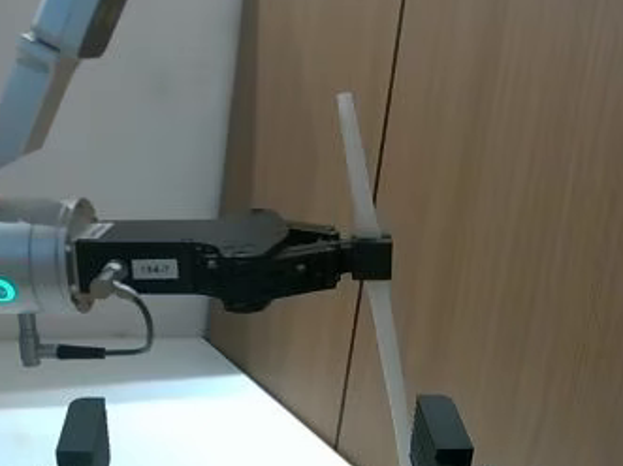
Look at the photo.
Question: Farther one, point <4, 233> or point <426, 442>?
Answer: Point <4, 233>

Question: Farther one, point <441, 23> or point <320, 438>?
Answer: Point <320, 438>

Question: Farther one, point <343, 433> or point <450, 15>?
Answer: Point <343, 433>

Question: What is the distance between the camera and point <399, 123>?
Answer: Around 0.706 m

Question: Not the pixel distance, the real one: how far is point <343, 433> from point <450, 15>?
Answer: Around 0.415 m

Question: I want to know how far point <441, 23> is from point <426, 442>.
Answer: Around 0.551 m

